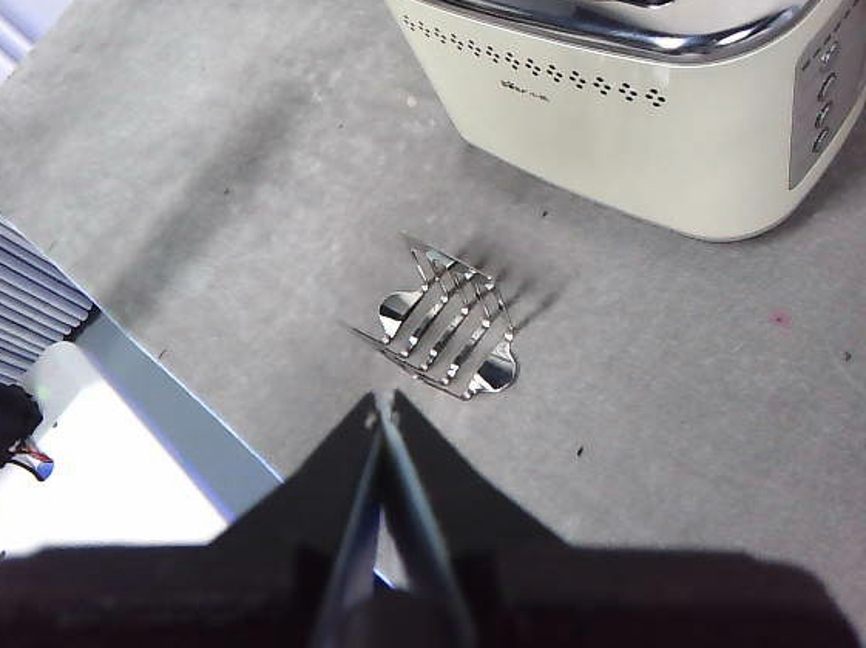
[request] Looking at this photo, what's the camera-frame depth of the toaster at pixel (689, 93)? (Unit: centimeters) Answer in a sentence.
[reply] Its depth is about 30.4 cm.
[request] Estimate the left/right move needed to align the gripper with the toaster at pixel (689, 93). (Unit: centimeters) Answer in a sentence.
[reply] I'd say 13.2 cm to the right.
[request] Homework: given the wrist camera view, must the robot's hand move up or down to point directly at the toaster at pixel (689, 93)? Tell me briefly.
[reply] Needs to go up.
